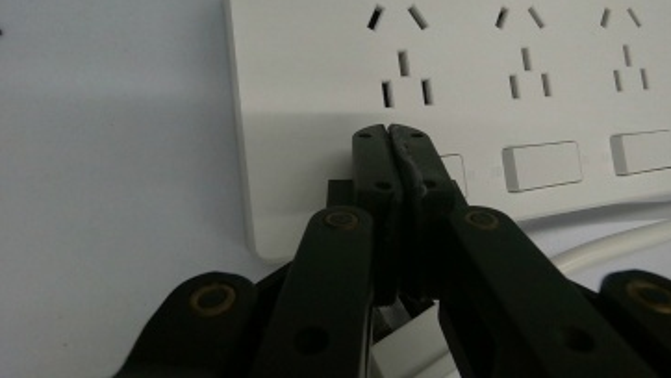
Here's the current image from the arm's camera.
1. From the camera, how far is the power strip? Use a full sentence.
The estimated depth of the power strip from the camera is 13.7 cm.
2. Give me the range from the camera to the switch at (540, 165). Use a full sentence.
By my estimate, the switch at (540, 165) is 12.9 cm from the camera.
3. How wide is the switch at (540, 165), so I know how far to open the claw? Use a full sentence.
Measured across, the switch at (540, 165) comes to 1.4 cm.
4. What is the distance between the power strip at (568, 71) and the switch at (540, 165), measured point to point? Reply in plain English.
Straight-line distance, the power strip at (568, 71) to the switch at (540, 165): 3.6 cm.
